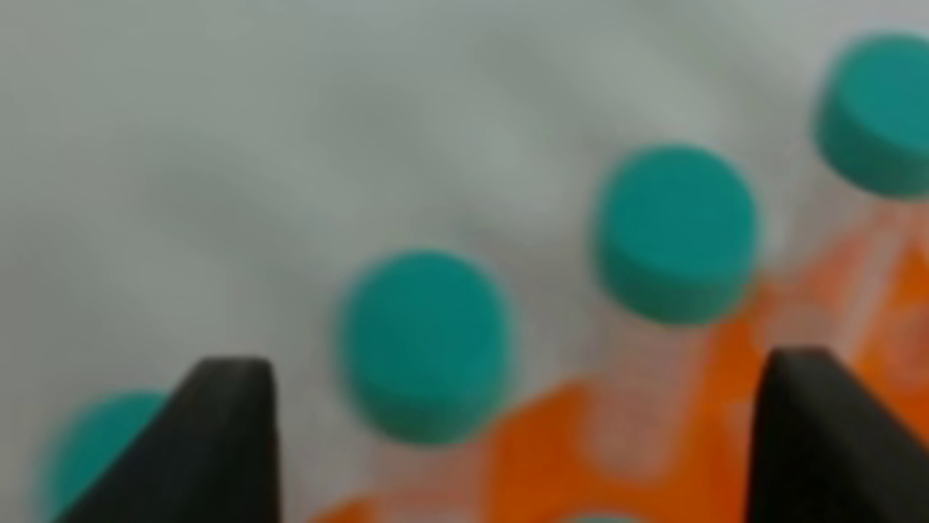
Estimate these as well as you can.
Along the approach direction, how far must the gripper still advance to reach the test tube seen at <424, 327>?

0.052 m

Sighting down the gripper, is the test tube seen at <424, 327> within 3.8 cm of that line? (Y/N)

Y

